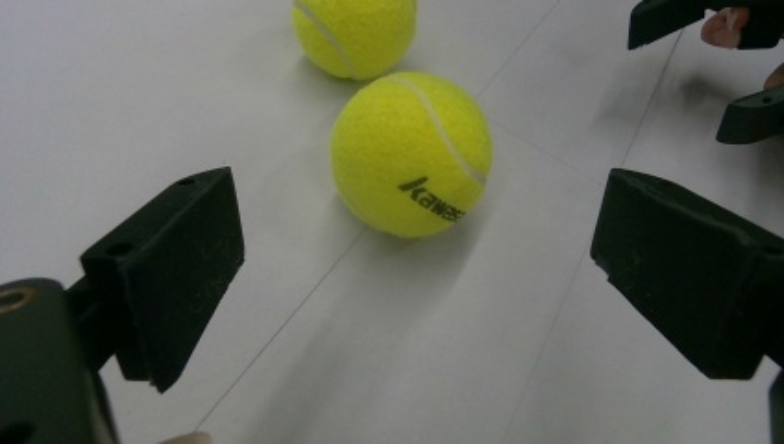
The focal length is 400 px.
estimated width of the tennis ball at (x=413, y=141): 6.0 centimeters
the tennis ball at (x=413, y=141) range from camera: 13.7 centimeters
